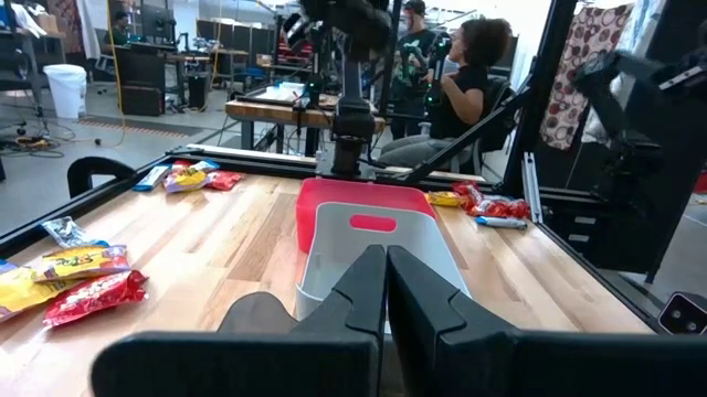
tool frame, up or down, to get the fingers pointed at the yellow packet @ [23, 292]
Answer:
down
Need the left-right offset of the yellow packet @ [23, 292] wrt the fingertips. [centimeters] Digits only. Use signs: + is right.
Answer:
-31.3
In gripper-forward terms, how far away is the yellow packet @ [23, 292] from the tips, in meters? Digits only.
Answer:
0.177
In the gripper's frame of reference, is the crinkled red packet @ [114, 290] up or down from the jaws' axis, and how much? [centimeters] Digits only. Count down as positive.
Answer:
13.8
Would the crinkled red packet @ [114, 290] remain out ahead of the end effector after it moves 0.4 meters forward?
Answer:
No
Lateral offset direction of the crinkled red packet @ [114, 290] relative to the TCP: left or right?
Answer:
left
